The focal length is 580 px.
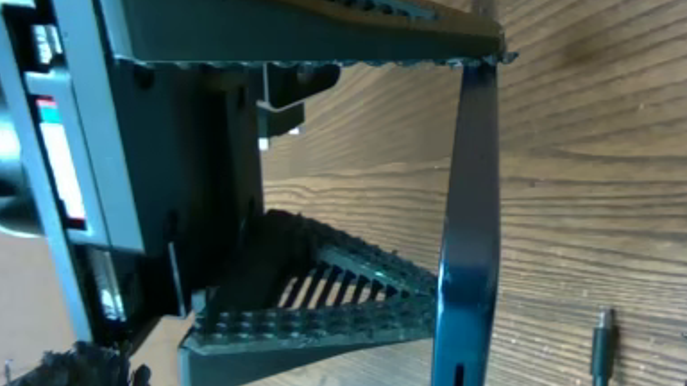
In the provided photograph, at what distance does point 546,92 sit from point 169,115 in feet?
0.614

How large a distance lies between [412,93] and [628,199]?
158mm

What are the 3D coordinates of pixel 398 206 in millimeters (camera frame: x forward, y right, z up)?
(378, 36, -8)

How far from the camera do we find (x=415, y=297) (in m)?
0.168

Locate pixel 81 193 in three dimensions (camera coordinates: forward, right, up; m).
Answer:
(0.136, -0.057, 0.000)

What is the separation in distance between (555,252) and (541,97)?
2.94 inches

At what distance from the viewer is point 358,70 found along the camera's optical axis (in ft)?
1.324

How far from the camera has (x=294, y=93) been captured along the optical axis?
0.224 m

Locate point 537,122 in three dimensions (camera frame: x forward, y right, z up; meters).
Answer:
(0.270, 0.094, 0.034)

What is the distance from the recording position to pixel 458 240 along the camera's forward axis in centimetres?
7.7

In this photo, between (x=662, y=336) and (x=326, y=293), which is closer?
(x=326, y=293)

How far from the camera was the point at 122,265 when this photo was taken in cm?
15.6

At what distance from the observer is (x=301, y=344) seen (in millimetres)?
159

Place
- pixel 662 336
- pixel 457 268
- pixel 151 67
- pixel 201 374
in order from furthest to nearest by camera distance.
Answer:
1. pixel 662 336
2. pixel 201 374
3. pixel 151 67
4. pixel 457 268

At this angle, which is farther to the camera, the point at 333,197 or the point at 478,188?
the point at 333,197

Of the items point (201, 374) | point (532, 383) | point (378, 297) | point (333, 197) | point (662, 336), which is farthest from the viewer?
point (333, 197)

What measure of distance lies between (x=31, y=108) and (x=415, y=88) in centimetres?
25.2

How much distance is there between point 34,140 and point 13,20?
0.084 ft

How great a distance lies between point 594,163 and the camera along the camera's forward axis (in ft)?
0.804

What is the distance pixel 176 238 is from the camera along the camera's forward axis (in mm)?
158

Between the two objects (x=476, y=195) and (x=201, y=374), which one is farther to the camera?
(x=201, y=374)

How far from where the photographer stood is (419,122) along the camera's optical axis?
0.350 meters

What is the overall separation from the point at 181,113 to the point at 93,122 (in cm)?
2.5
